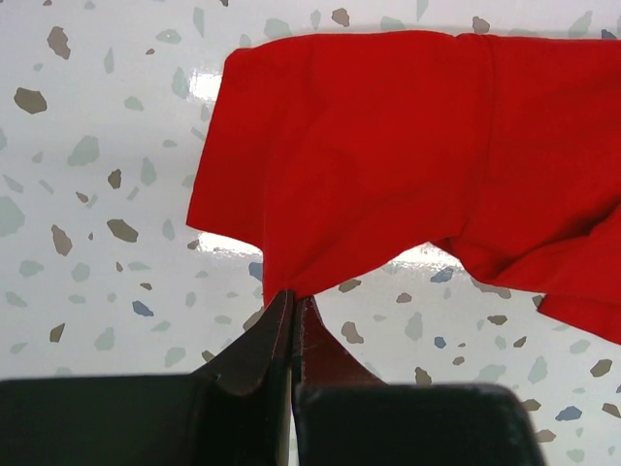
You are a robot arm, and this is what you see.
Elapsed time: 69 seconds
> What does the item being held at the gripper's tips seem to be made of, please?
It seems to be made of soft fabric.
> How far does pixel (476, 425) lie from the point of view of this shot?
It's 3.1 cm away.
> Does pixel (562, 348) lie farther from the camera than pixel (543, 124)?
yes
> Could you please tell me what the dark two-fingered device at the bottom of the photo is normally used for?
It is normally used for gripping and moving objects.
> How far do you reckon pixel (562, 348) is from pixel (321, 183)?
That's roughly 21.1 cm.
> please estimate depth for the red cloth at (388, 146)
19.2 cm, roughly.
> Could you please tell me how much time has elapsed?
69 seconds
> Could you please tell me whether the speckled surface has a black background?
No, its background is white.
